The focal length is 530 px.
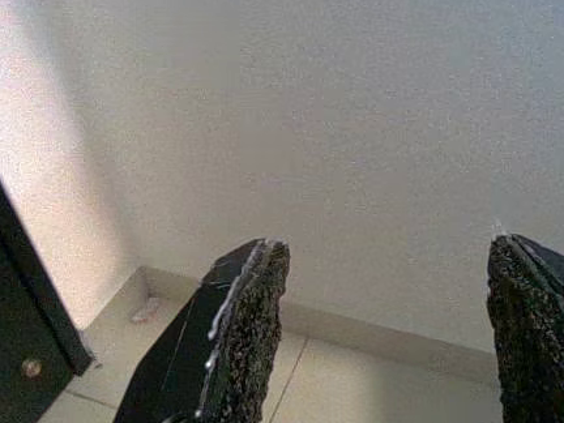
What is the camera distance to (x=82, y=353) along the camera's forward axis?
1.066m

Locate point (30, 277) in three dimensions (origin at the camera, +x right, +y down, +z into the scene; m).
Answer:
(-0.404, 0.106, 0.909)

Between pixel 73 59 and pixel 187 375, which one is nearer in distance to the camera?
pixel 187 375

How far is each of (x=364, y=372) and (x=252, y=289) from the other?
37.71 inches

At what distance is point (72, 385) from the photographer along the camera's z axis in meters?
1.047

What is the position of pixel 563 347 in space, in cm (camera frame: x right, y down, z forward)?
(3.8, 1.9, 7.2)

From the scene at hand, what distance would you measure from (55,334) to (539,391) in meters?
1.036

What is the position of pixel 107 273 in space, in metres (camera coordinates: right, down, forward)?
(-0.336, 0.119, 1.077)

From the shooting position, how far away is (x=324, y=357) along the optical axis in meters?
1.017

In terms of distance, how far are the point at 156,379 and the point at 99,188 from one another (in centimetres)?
97.3

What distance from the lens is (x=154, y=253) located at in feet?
3.377

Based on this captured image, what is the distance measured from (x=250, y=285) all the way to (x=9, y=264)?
2.906ft

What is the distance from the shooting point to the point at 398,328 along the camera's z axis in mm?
905

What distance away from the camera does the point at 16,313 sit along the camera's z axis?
0.907 meters

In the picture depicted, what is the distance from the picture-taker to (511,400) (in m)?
0.090

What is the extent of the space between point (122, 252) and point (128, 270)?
0.051m

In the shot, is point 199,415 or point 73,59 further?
point 73,59

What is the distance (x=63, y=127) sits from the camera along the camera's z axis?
0.888m

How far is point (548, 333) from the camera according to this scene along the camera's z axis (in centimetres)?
7.5
